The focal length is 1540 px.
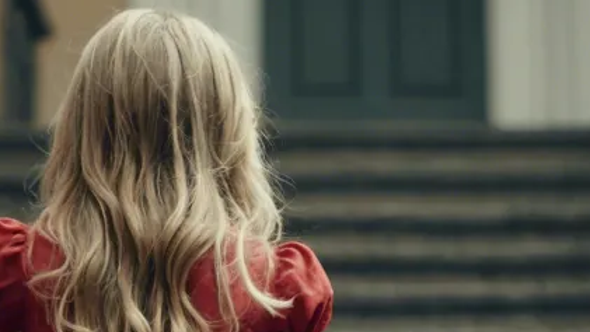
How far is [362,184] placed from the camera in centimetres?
532

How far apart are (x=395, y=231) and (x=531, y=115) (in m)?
2.69

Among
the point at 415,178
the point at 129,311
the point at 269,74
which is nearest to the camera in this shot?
the point at 129,311

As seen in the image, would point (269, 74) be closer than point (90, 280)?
No

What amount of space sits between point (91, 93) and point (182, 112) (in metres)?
0.11

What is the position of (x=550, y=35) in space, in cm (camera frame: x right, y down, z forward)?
(126, -64, 767)

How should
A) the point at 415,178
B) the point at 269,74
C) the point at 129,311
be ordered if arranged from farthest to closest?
the point at 269,74
the point at 415,178
the point at 129,311

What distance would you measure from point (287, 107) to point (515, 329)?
3.29 meters

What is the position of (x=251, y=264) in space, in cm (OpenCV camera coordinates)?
(-5, 11, 178)

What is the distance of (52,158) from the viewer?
72.6 inches

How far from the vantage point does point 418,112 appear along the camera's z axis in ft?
25.3

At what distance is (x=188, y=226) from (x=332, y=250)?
3.10m

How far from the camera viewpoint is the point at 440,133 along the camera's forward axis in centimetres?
564

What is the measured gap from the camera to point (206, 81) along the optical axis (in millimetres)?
1831

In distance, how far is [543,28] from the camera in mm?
7675

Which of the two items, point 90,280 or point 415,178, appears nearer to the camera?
point 90,280

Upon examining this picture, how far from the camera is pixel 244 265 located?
1.74 meters

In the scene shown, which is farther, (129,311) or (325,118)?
(325,118)

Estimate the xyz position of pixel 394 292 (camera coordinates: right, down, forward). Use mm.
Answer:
(298, 378, 4618)

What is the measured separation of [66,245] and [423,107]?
604 cm

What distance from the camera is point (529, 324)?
4.57 metres

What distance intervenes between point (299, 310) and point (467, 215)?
3.38m

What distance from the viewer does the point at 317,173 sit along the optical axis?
17.5 ft
